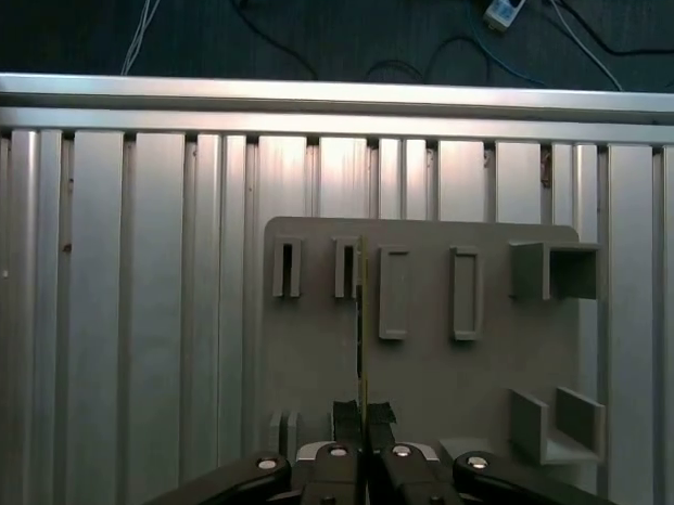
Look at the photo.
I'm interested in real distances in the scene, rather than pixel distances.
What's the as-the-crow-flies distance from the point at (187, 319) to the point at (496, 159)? About 9.1 inches apart.
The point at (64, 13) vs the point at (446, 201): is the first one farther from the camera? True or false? True.
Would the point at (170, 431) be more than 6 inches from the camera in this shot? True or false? True.
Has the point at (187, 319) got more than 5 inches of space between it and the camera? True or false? True.
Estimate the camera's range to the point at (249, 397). Around 10.9 inches.
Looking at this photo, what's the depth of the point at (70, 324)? Approximately 10.7 inches.
